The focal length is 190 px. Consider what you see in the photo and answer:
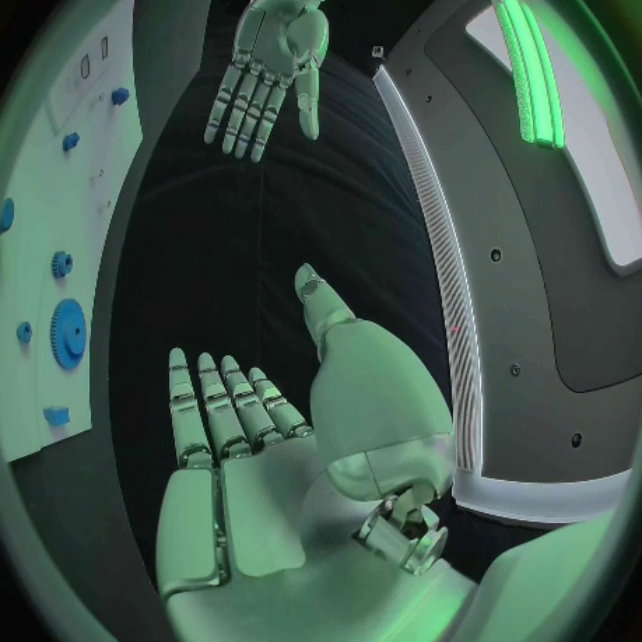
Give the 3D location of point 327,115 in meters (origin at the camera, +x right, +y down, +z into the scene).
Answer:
(0.060, -1.233, 1.100)

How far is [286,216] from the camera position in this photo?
75.8 cm

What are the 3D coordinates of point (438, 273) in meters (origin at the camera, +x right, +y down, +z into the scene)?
(0.907, -0.297, 1.283)

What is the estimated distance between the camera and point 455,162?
3.784 ft

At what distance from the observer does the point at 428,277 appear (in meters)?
1.239

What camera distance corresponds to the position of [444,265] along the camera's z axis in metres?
1.246

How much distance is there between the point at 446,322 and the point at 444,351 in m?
0.173

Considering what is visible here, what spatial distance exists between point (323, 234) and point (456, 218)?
113.2 centimetres

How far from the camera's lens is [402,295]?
1030 mm

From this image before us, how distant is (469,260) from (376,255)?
75.6cm

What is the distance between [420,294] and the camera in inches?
44.78

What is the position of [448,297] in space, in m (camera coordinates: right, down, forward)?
(0.933, -0.143, 1.203)

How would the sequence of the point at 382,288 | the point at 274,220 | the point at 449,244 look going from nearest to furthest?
the point at 274,220, the point at 382,288, the point at 449,244

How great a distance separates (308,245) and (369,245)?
0.378m

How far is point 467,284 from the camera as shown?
1088mm

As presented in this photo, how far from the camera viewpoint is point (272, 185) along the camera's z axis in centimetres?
75.2

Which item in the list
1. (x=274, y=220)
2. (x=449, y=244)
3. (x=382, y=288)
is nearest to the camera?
(x=274, y=220)

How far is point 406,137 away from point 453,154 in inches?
24.88

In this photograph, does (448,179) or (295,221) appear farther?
(448,179)

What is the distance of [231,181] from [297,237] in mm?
347

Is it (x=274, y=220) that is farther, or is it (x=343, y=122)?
(x=343, y=122)

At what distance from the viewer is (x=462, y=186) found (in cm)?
111.8

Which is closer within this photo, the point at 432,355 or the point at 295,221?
the point at 295,221
